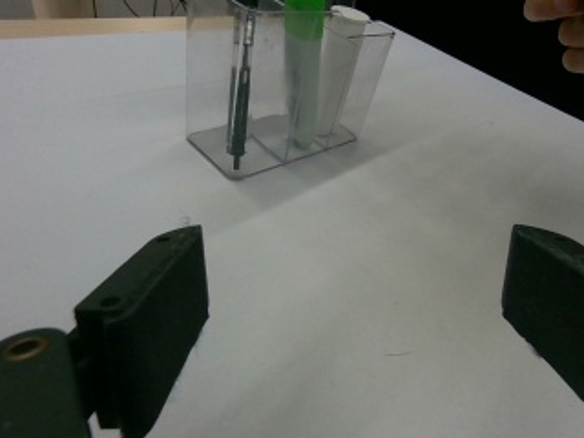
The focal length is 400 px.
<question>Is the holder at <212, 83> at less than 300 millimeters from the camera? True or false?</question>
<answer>true</answer>
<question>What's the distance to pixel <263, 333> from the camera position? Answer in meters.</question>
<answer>Approximately 0.177 meters.</answer>
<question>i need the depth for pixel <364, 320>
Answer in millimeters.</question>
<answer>Estimated at 191 millimeters.</answer>
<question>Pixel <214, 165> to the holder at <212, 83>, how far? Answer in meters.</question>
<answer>Somewhere around 0.054 meters.</answer>
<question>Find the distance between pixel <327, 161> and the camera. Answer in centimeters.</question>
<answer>Depth: 29.1 centimeters.</answer>
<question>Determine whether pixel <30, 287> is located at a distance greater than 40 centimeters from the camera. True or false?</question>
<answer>false</answer>
